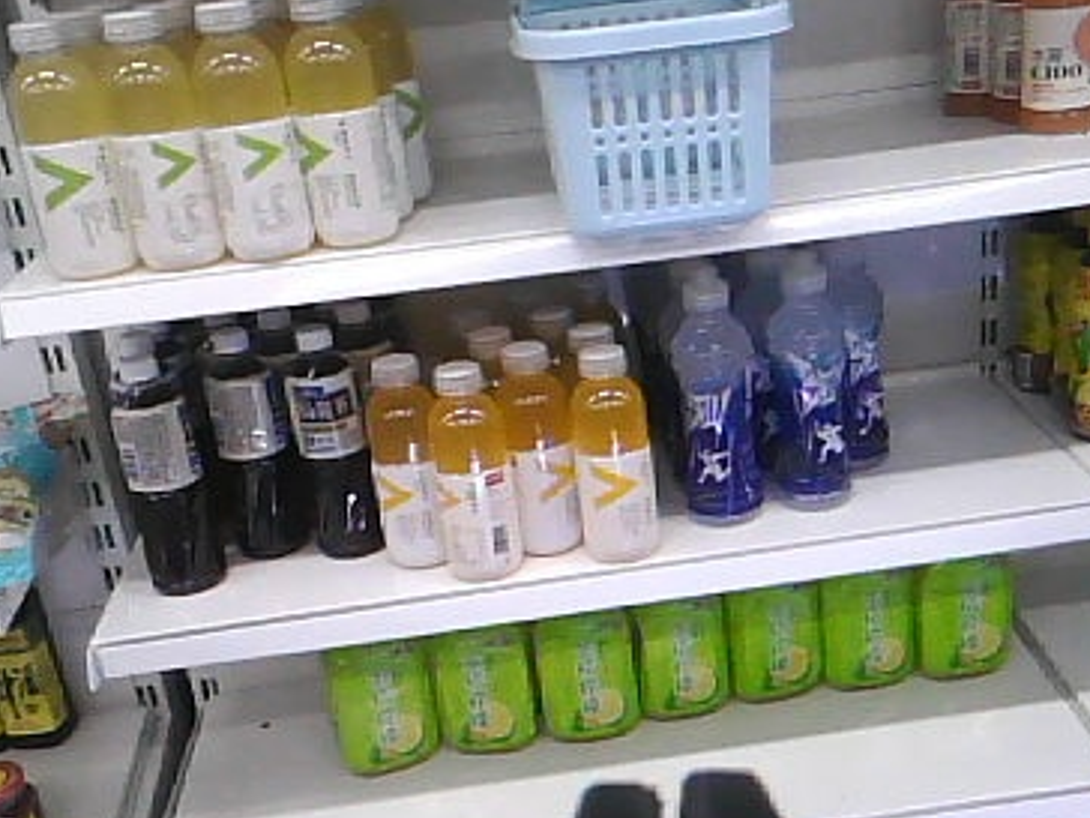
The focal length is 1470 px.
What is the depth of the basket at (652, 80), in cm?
103.6
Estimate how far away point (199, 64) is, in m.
1.070
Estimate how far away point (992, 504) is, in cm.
131.4
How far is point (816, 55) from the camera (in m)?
1.452
